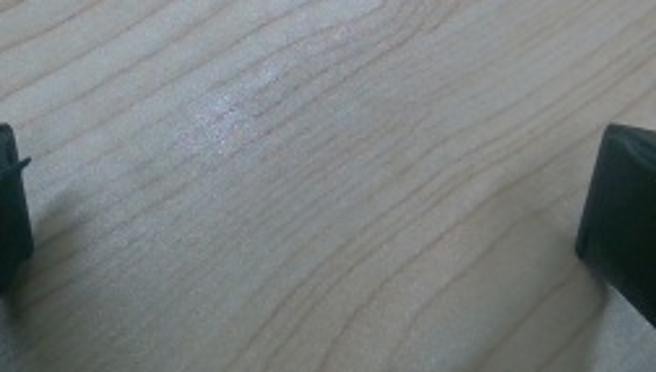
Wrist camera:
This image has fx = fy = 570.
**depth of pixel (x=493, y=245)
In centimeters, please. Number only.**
10.1

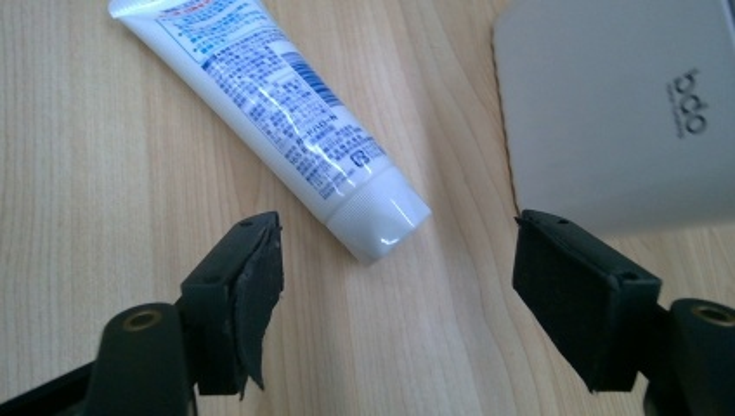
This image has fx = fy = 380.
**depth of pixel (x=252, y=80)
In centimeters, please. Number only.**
15.0

